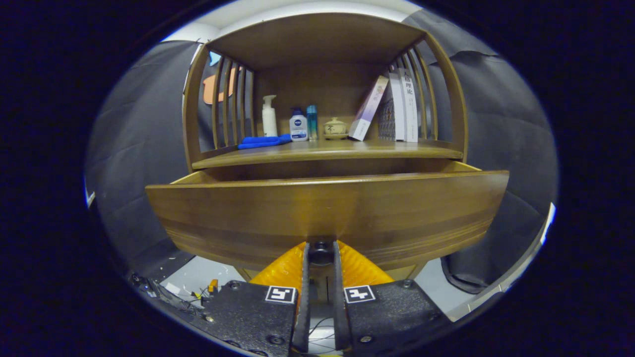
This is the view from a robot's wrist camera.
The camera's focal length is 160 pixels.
**What's the camera depth reading for the spot at pixel <295, 105>, in centimetres?**
52.8 centimeters.

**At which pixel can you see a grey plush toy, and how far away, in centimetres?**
No grey plush toy visible.

